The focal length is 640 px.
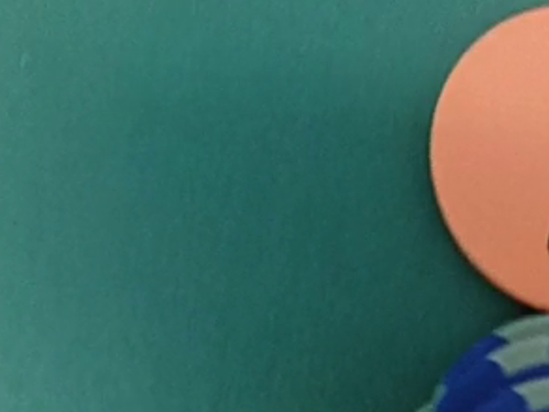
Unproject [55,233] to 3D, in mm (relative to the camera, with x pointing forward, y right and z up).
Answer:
(103, -37, -4)

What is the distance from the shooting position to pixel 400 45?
97mm

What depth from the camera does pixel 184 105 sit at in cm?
10.1

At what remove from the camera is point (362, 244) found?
9.4 centimetres

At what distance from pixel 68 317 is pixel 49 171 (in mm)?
25

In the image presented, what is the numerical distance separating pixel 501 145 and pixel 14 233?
8.1 cm

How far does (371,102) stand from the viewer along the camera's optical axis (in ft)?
0.316

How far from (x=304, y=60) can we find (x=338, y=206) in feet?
0.079

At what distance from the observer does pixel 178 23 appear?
10.4cm

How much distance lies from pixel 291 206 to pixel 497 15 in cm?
4.5

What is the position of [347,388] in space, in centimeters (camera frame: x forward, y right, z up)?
(9.2, 1.1, -2.7)

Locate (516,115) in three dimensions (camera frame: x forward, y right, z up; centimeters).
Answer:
(9.0, 3.6, 1.4)

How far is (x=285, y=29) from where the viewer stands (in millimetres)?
100

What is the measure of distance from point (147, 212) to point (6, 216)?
0.089 feet

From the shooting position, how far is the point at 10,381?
4.00 inches

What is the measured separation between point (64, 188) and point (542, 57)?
0.261 feet

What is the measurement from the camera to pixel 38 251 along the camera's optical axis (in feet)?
0.338

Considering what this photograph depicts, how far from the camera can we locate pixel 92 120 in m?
0.104
